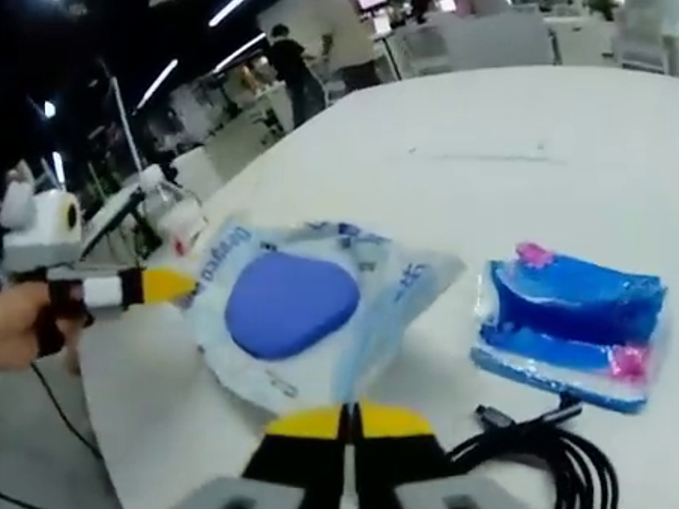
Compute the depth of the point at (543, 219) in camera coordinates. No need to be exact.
25 cm
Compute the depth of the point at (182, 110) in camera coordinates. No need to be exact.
473 cm
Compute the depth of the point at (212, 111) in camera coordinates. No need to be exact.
489 cm
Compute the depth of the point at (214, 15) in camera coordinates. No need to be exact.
372 cm
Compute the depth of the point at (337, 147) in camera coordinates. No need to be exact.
62 cm
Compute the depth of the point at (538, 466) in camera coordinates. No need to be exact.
12 cm
